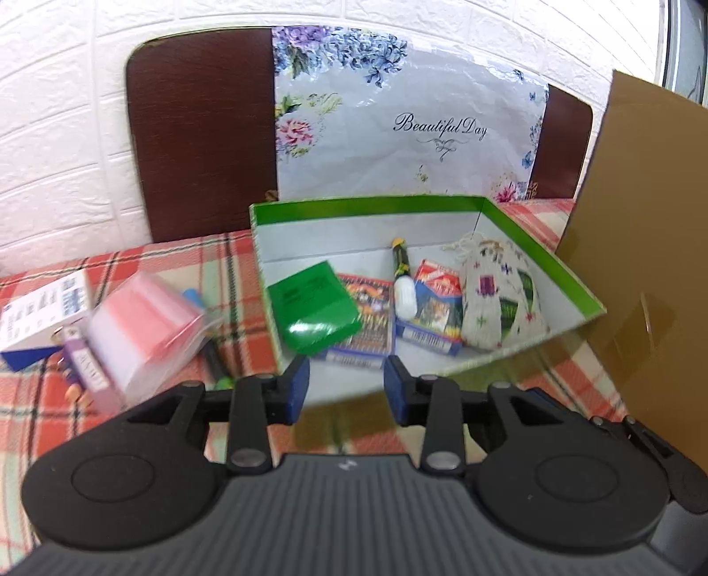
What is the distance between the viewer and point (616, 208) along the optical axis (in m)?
0.234

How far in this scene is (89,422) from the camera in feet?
0.578

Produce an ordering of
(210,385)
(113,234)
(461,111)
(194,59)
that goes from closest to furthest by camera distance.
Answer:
(210,385)
(194,59)
(113,234)
(461,111)

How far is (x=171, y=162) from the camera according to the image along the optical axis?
320 mm

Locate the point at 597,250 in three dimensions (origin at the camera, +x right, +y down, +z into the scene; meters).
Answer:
(0.262, -0.037, 0.268)

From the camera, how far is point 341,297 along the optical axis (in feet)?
0.802

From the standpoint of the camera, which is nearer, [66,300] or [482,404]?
[482,404]

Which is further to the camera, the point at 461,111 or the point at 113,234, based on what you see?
the point at 461,111

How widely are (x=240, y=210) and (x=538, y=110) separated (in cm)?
52.2

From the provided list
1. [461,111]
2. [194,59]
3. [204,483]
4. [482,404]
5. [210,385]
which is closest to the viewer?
[204,483]

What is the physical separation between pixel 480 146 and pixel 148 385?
524mm

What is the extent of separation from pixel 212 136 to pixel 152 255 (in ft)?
0.505

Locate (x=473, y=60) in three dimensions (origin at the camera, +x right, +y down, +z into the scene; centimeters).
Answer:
(18.2, -32.1, 36.3)

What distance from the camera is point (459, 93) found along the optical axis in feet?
1.269

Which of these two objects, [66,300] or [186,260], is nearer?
[66,300]

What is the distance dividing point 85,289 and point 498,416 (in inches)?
12.95

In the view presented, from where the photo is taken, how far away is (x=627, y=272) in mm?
226

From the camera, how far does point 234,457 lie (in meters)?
0.060

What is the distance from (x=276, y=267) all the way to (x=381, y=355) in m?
0.150

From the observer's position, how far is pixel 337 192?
42.1 cm

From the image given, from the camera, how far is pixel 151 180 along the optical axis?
32.4 cm

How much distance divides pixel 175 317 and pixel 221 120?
225 mm

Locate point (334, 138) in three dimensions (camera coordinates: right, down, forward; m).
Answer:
(-0.013, -0.179, 0.372)
